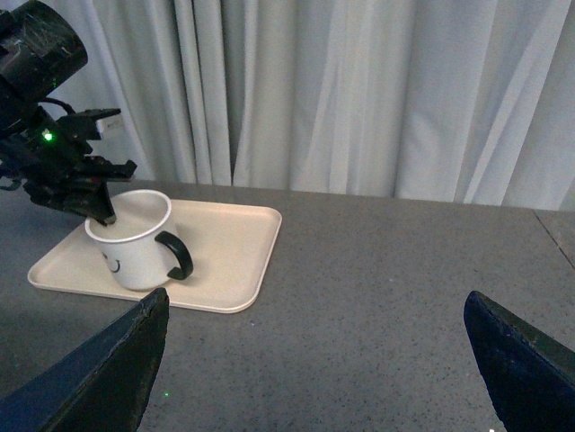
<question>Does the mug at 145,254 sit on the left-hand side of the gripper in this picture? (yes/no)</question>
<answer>yes</answer>
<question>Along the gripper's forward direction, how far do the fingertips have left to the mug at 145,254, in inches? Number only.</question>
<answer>10.1</answer>
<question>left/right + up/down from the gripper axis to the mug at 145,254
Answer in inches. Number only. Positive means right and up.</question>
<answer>(-6.7, -6.6)</answer>
